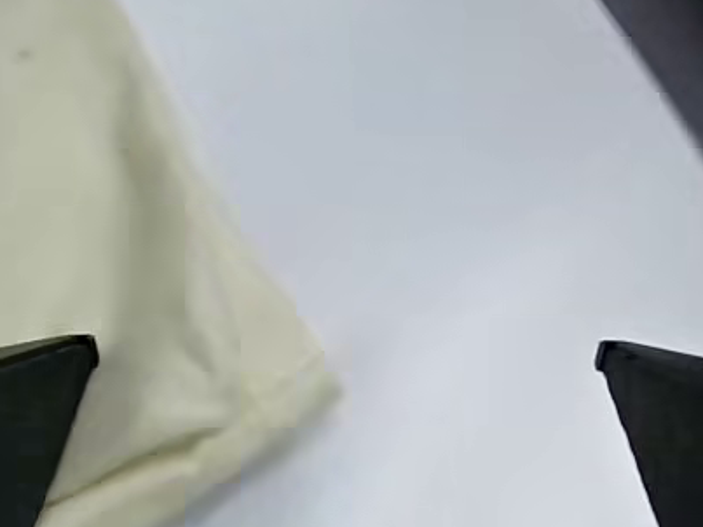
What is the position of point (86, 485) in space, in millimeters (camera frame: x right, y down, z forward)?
(-50, 42, 96)

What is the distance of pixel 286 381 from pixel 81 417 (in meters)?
0.043

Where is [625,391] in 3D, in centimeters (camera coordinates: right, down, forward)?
(4.7, 2.2, 8.9)

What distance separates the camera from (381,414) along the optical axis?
130 mm

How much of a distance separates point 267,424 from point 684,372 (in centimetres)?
7.9

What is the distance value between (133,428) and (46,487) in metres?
0.019

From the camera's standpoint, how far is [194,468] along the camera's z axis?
0.102 meters

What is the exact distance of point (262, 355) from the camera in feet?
0.394

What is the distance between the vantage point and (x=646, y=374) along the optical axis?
84mm

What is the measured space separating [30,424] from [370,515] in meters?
0.073

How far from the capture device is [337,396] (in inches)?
5.02

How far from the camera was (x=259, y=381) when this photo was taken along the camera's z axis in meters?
0.116

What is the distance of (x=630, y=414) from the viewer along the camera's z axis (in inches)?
3.46

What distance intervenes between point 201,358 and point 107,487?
0.030 metres

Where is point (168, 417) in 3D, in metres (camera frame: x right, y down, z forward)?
(-0.036, 0.031, 0.102)

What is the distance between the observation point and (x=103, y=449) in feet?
0.318

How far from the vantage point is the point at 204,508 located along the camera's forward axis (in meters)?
0.104
